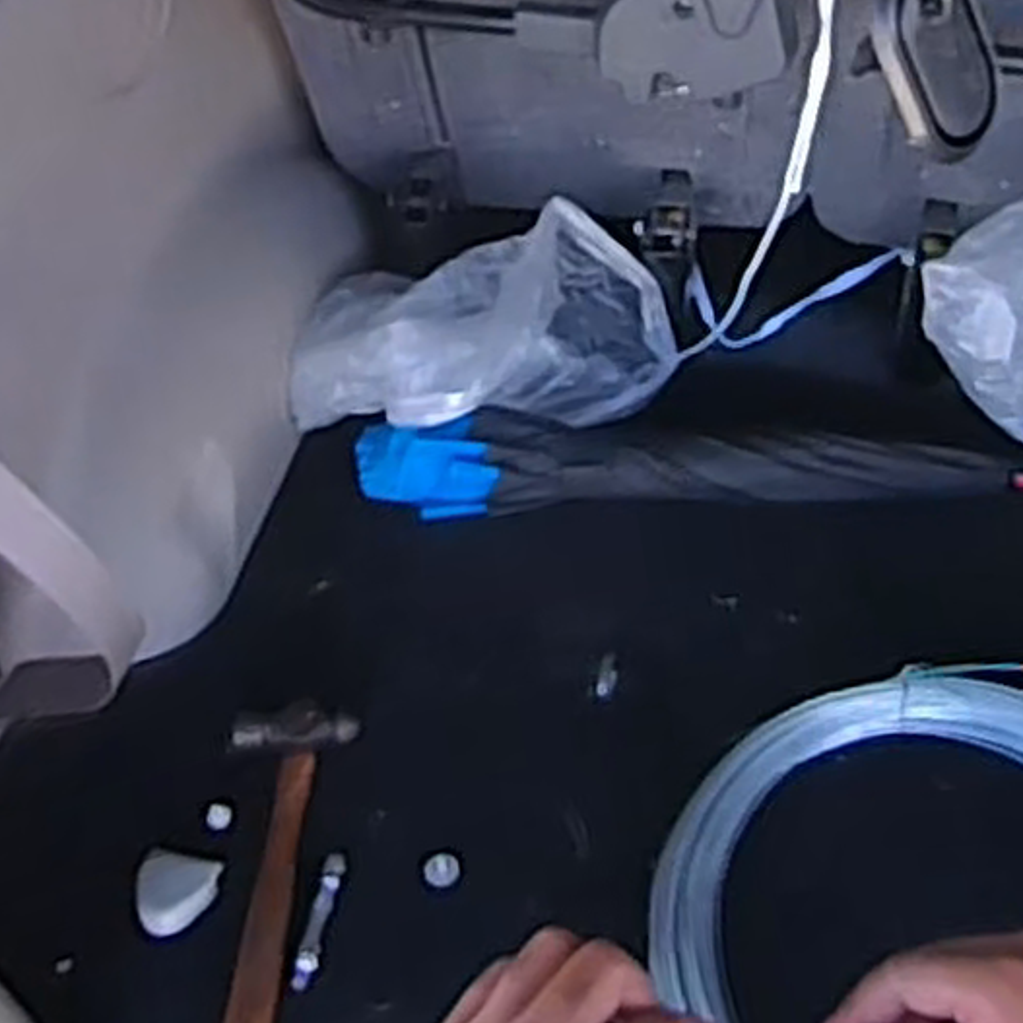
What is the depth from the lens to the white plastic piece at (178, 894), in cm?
102.3
